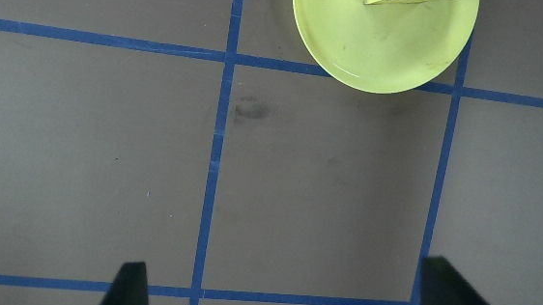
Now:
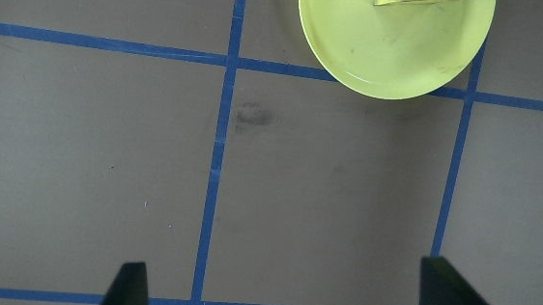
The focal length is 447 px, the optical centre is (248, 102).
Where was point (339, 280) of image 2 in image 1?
[334, 269]
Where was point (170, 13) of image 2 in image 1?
[172, 12]
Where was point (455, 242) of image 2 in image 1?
[446, 232]
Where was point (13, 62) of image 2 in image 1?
[23, 58]
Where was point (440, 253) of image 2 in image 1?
[431, 243]
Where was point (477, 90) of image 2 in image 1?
[464, 85]
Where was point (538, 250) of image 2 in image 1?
[526, 240]
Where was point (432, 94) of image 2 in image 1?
[421, 88]
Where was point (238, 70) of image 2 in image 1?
[236, 66]
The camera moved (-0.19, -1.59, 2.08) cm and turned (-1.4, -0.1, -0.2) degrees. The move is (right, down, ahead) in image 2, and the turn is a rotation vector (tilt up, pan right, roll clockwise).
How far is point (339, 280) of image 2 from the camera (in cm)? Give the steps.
Same point in image 1: (334, 269)
Lens distortion: small
With the camera's turn undone = (334, 269) rotated by (1.4, 0.1, 0.2) degrees = (333, 257)
Parallax in y = 257 - 280 = -23 px
Pixels from centre = 257 - 102 = 155 px
Depth = (focal length * move down - pixels from centre * move ahead) / parallax = (447 * (-1.59) - 155 * 2.08) / (-23) = (-710.73 - 322.4) / (-23) = -1033.13 / (-23) = 44.9 cm
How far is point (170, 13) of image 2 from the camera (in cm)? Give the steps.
Same point in image 1: (172, 12)
Lens distortion: small
With the camera's turn undone = (172, 12) rotated by (1.4, 0.1, 0.2) degrees = (173, 0)
Parallax in y = 0 - 13 = -13 px
Pixels from centre = 0 - 102 = -102 px
Depth = (focal length * move down - pixels from centre * move ahead) / parallax = (447 * (-1.59) - (-102) * 2.08) / (-13) = (-710.73 - (-212.16)) / (-13) = -498.57 / (-13) = 38.4 cm
